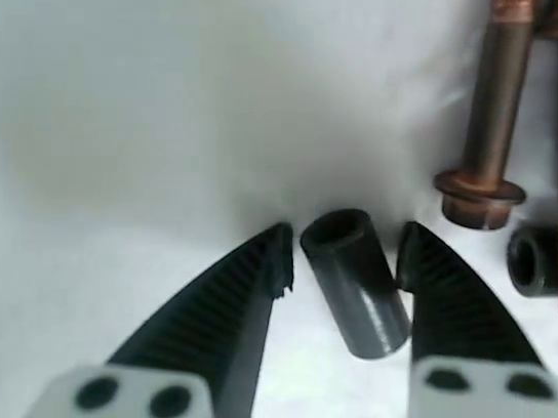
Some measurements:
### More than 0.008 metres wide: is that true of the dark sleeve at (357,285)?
yes

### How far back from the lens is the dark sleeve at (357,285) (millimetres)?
It's roughly 122 millimetres from the lens.

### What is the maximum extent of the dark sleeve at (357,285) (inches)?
It measures roughly 1.7 inches.

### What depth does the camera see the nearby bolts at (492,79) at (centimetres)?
The depth is 10.7 centimetres.

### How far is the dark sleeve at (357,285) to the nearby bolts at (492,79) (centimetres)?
About 6.1 centimetres apart.

